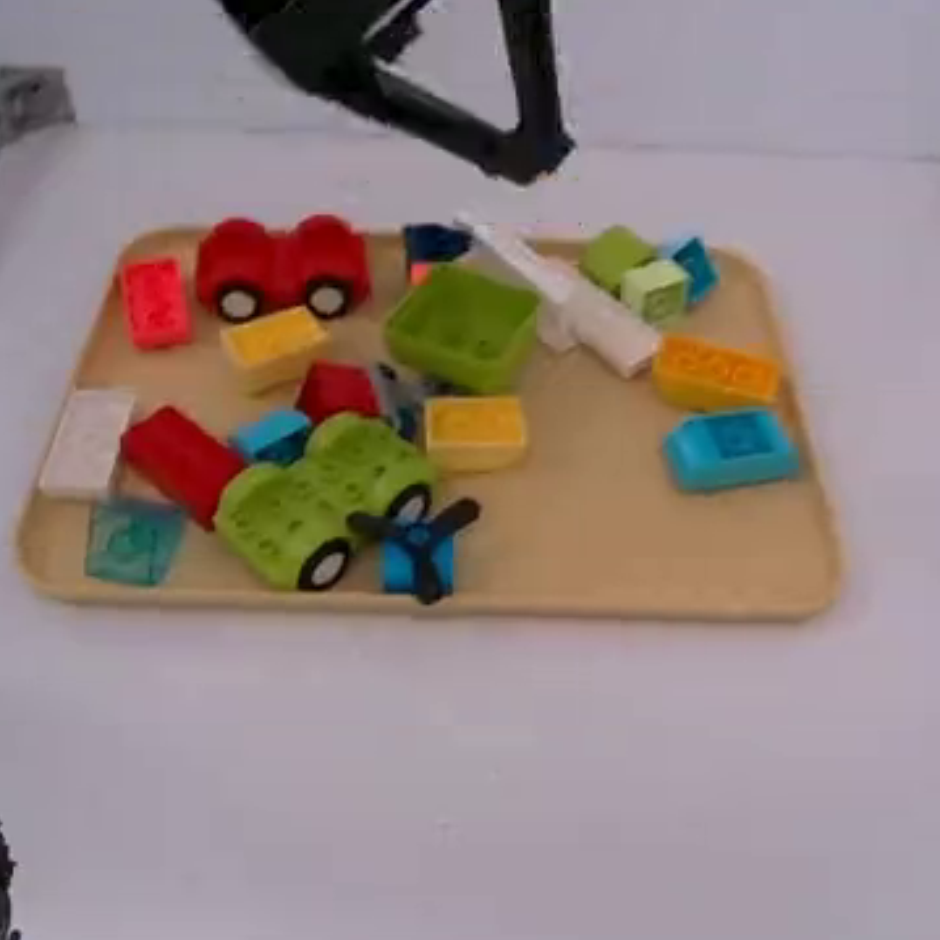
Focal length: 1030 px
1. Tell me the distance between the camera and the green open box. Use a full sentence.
From the lens, the green open box is about 54.5 cm away.
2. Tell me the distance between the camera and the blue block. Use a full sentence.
From the lens, the blue block is about 50.5 cm away.
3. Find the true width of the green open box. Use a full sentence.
The real width of the green open box is roughly 7.0 cm.
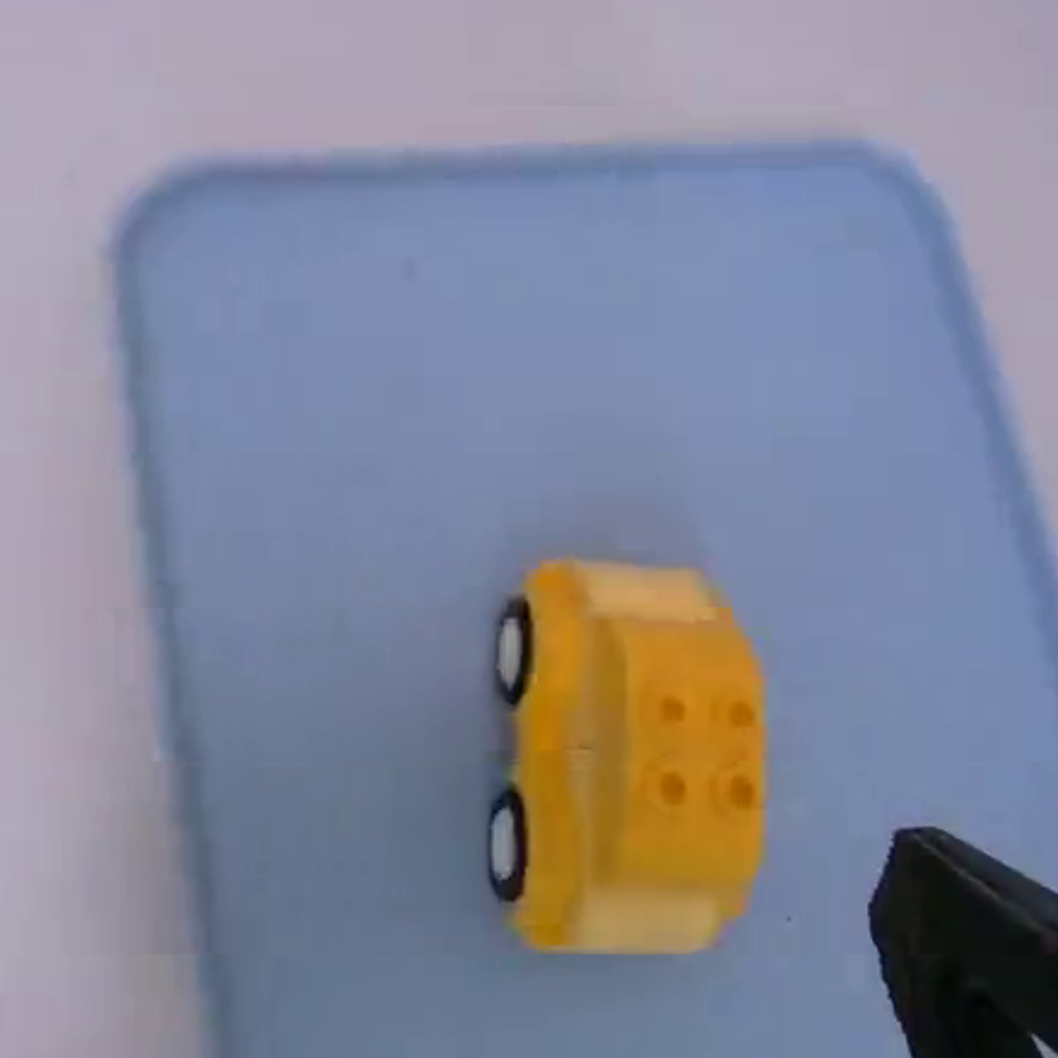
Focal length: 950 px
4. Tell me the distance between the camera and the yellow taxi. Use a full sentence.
From the lens, the yellow taxi is about 20.0 cm away.
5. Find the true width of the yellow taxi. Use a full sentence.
The real width of the yellow taxi is roughly 6.0 cm.
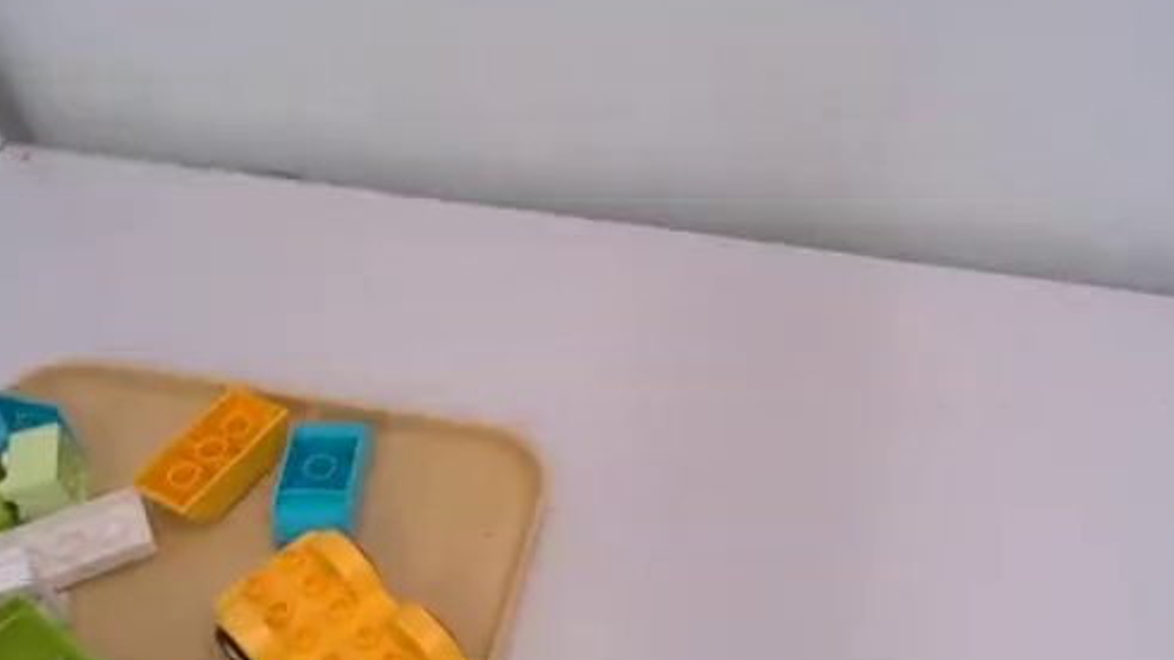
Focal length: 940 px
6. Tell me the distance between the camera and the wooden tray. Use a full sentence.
From the lens, the wooden tray is about 41.1 cm away.
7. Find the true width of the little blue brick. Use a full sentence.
The real width of the little blue brick is roughly 3.8 cm.
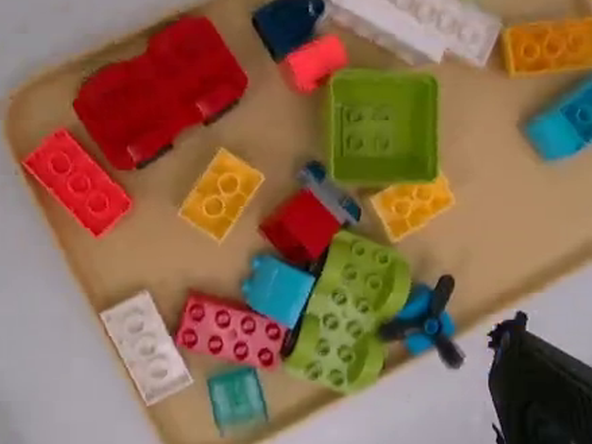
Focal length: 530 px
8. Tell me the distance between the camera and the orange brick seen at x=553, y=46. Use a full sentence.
From the lens, the orange brick seen at x=553, y=46 is about 33.4 cm away.
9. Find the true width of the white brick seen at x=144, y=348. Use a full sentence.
The real width of the white brick seen at x=144, y=348 is roughly 3.3 cm.
